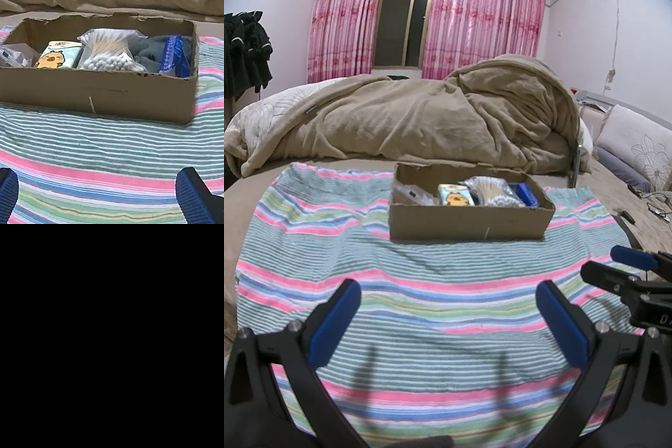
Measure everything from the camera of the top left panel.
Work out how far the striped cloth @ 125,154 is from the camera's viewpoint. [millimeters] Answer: 259 mm.
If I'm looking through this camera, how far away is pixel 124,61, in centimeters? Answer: 26.0 cm.
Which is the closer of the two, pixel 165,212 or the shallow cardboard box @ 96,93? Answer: Pixel 165,212.
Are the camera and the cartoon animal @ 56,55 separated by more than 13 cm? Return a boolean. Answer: True
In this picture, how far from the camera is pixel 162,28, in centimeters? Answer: 32.6 cm.
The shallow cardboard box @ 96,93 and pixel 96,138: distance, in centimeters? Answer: 4.8 cm.
